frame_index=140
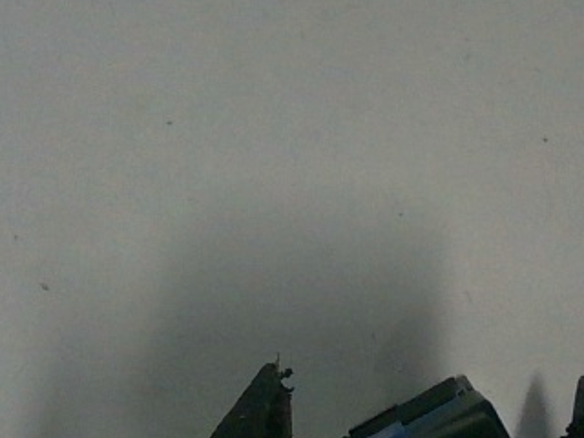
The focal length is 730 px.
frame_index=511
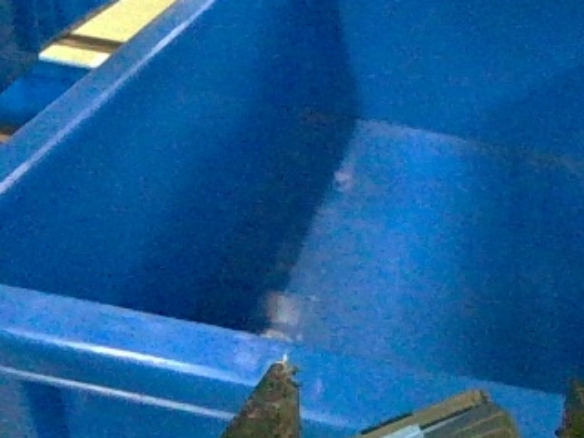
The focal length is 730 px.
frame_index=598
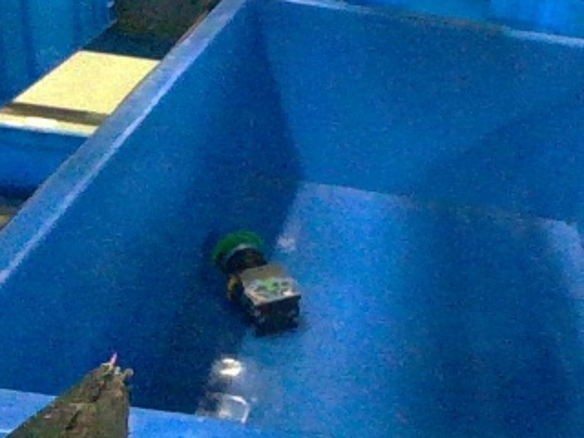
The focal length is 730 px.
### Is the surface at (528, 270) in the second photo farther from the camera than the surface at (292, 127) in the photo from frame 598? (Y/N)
N

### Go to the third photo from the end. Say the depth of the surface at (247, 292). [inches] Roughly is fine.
5

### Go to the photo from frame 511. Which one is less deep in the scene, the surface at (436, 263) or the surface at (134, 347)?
surface at (134, 347)

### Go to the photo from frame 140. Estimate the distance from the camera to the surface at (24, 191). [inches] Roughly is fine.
5

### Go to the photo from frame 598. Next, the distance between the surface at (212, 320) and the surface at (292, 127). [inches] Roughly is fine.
9

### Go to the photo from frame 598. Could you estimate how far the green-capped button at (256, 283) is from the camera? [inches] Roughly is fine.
20

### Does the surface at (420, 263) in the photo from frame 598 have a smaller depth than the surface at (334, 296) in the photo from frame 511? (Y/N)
N

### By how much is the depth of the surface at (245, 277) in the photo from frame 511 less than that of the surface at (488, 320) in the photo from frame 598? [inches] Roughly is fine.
3

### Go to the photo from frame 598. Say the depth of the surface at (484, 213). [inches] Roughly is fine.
26

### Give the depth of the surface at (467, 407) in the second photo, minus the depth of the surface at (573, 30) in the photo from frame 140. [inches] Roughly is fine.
-1

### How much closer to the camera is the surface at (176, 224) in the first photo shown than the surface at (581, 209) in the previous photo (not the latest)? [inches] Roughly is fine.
17

